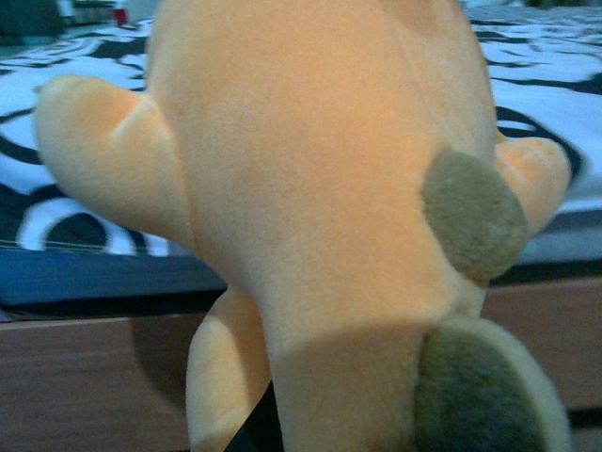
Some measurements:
**From where this photo was taken, how far away is the toy at <310, 217>?**
~6.6 cm

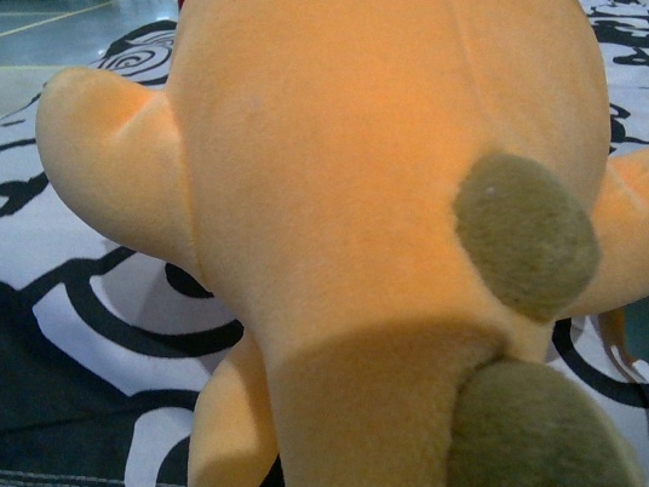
**From where this photo was taken, how far away is point <19, 393>?**
~16.3 cm

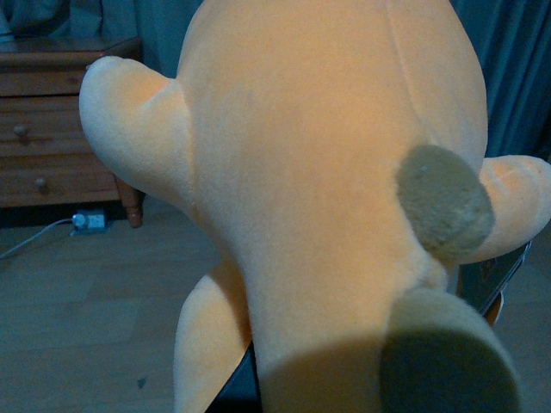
**From where this photo was taken, how far away is point <290, 67>?**
~7.8 cm

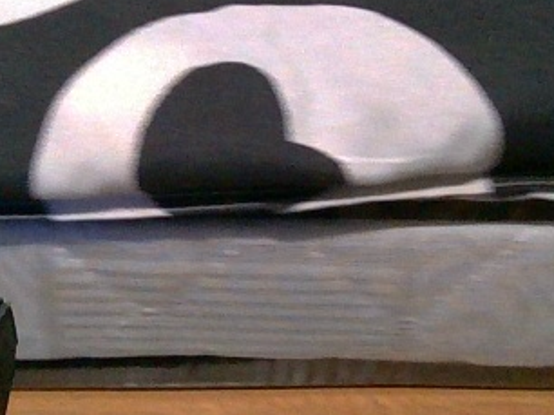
**From where this photo was taken, how far away is the mattress at <265, 294>?**
~20.7 cm

